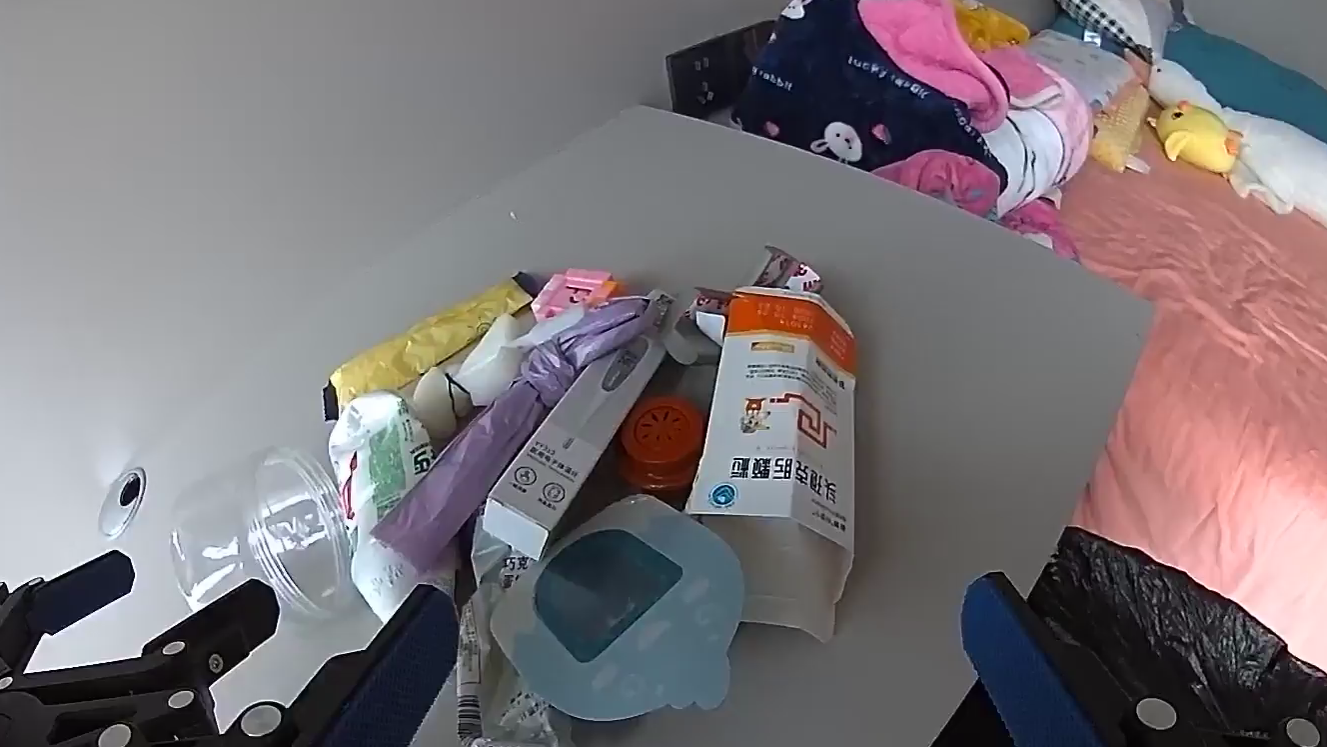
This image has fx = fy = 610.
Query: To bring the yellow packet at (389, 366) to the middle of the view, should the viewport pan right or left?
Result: left
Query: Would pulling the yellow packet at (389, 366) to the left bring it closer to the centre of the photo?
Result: no
